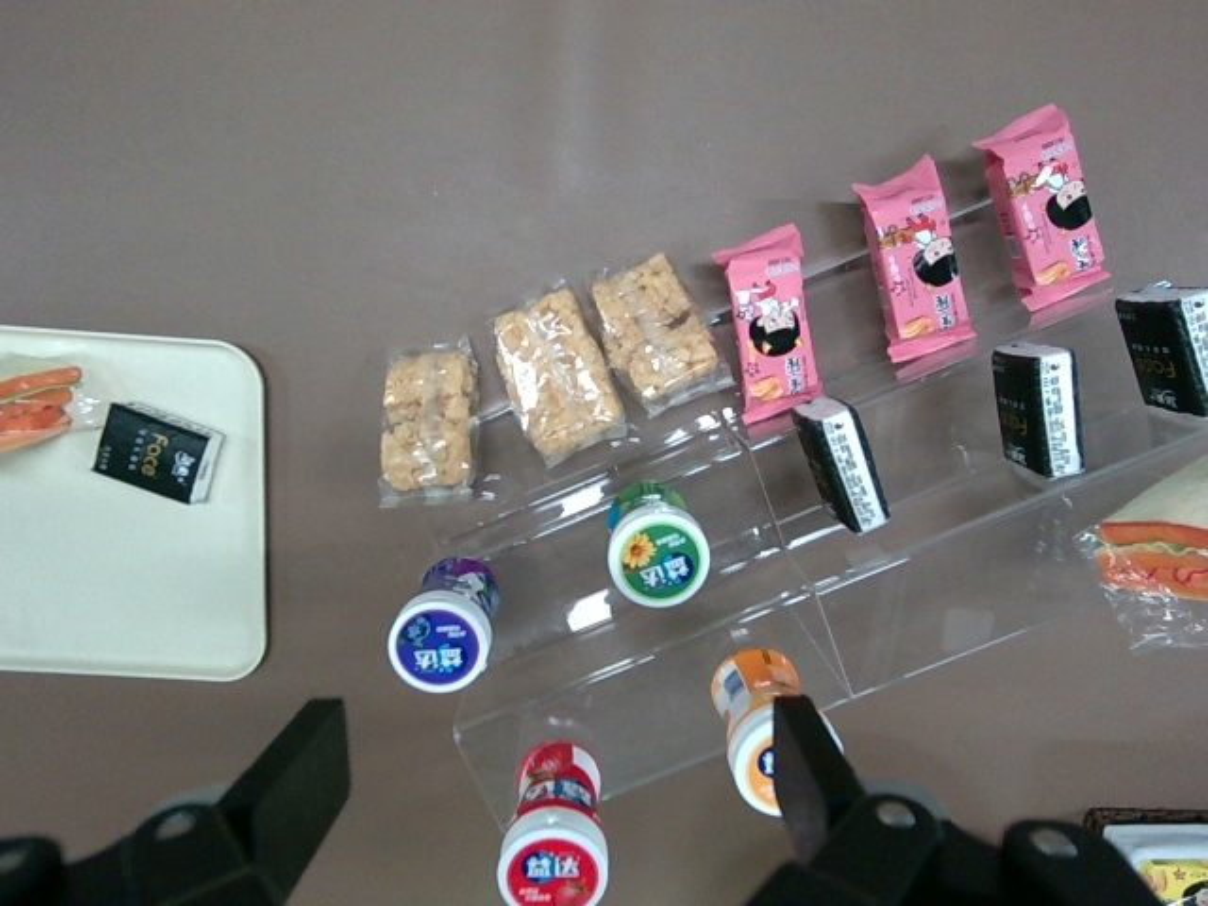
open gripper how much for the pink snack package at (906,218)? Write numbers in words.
five centimetres
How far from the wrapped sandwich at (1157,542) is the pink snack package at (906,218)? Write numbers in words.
twenty-four centimetres
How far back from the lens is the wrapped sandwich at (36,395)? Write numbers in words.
fifty-one centimetres
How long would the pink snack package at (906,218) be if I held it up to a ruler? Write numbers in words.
twelve centimetres
